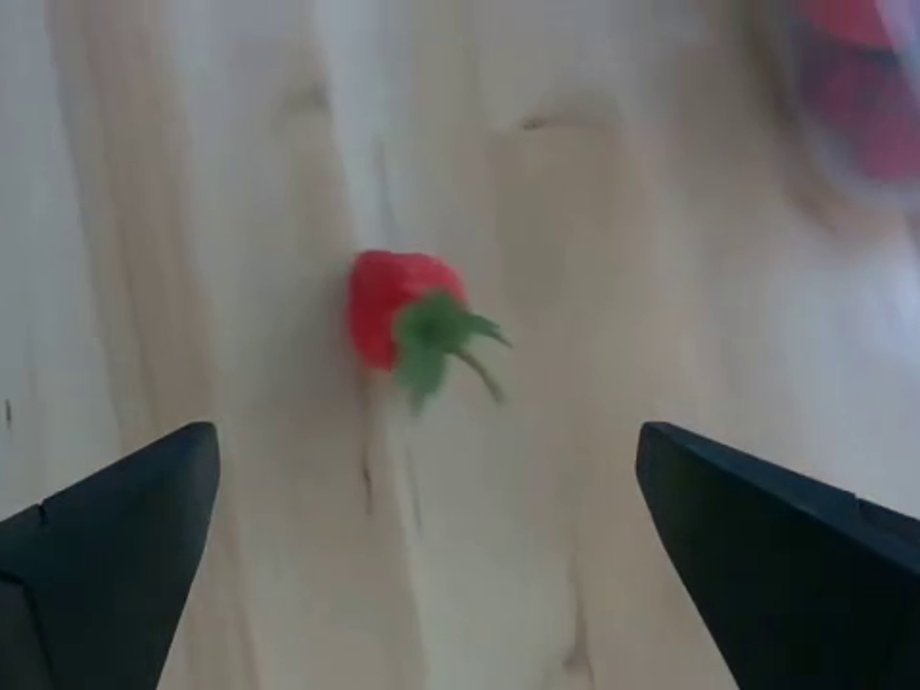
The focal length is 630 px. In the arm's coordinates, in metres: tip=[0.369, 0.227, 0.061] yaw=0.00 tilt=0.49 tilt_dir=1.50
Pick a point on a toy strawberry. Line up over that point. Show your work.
Toy strawberry: pixel (405, 315)
Where the gripper would land: (415, 439)
Offset right in the image: about -0.005 m
Offset up in the image: about 0.029 m
Image right, in the arm's axes = (cos(yaw), sin(yaw)) = (cos(0.00), sin(0.00)) = (1.000, 0.000)
Image up, in the arm's axes = (-sin(yaw), cos(yaw)) = (0.000, 1.000)
Move = offset right * image right + offset up * image up = -0.005 * (1.000, 0.000) + 0.029 * (0.000, 1.000) = (-0.005, 0.029) m
Goal = tip + move = (0.369, 0.227) + (-0.005, 0.029) = (0.364, 0.256) m
Length of the move = sqrt((-0.005)^2 + 0.029^2) = 0.029 m
Already lined up (within 0.02 m)? 0.029 >= 0.02, so no
